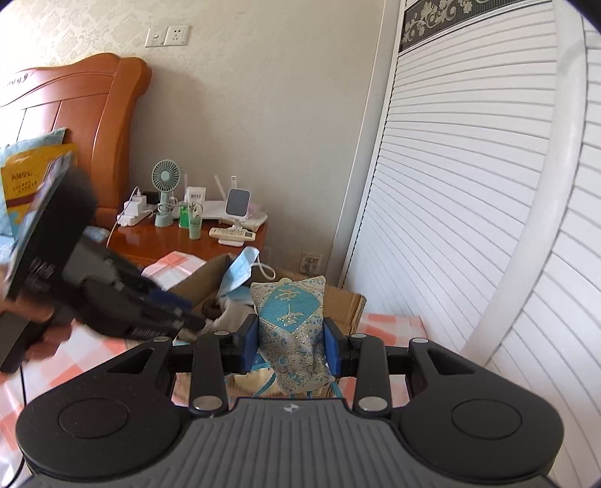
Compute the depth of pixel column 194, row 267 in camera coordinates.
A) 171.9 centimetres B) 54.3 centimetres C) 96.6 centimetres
B
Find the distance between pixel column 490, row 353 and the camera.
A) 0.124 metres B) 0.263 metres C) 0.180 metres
B
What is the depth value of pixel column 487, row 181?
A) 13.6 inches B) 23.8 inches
A
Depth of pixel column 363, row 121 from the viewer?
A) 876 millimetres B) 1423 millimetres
A
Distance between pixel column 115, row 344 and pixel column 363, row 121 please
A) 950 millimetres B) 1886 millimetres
A
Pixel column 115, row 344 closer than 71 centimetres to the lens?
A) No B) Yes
B
